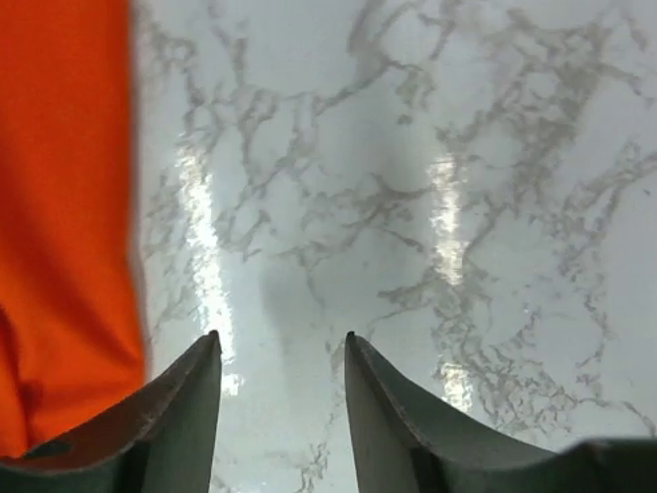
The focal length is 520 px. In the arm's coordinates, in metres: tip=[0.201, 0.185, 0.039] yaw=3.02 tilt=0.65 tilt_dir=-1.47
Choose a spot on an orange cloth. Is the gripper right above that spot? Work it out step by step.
Orange cloth: pixel (2, 327)
Going straight down, the gripper lands at: (297, 314)
Error right in the picture ≈ -0.102 m
Error up in the picture ≈ -0.004 m
Picture right, in the arm's axes = (cos(yaw), sin(yaw)) = (cos(3.02), sin(3.02)) = (-0.993, 0.121)
Picture up, in the arm's axes = (-sin(yaw), cos(yaw)) = (-0.121, -0.993)
Move = error right × picture right + error up × picture up = -0.102 × (-0.993, 0.121) + (-0.004) × (-0.121, -0.993) = (0.102, -0.008) m
Target = tip + move = (0.201, 0.185) + (0.102, -0.008) = (0.303, 0.177) m
Length of the move = √(0.102² + (-0.008)²) = 0.102 m
Lined up (within 0.02 m)? 0.102 ≥ 0.02, so no
